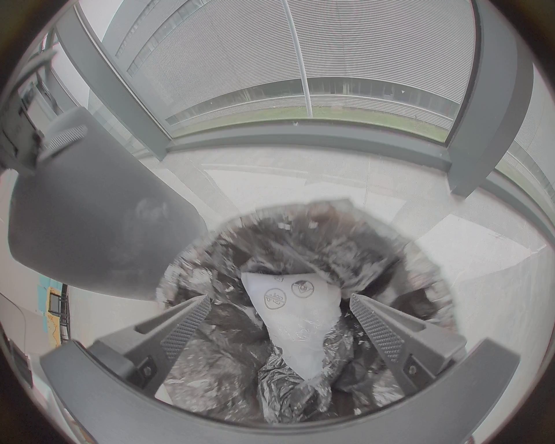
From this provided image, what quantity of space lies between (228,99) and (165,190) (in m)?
0.460

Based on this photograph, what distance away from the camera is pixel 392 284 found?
0.081 m

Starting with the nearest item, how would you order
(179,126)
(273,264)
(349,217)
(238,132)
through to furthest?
1. (349,217)
2. (273,264)
3. (238,132)
4. (179,126)

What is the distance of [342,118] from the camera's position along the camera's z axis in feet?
1.348

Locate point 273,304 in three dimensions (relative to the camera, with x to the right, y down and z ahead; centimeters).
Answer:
(-0.4, 8.3, 14.0)

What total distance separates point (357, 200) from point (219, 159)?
0.548m

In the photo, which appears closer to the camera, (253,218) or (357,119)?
(253,218)

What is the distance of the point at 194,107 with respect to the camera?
55.0 centimetres

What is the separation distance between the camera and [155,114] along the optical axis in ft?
2.072

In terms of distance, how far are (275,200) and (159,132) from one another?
978 mm

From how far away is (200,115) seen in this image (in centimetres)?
59.0

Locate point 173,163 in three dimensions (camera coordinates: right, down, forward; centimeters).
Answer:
(-60.5, -34.5, 73.8)

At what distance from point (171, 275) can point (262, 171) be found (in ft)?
1.415

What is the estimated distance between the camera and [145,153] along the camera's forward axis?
39.93 inches

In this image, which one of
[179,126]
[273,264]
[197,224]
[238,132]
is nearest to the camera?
[273,264]

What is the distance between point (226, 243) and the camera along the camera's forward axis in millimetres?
117

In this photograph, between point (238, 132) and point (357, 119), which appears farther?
point (238, 132)

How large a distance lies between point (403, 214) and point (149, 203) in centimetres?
55.3

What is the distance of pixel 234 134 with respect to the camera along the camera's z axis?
1.857 feet

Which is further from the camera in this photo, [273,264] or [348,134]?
[348,134]

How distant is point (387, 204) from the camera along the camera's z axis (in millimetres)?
321

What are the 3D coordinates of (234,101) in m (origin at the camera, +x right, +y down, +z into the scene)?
(-0.168, -0.478, 0.481)

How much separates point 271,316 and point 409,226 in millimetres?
360
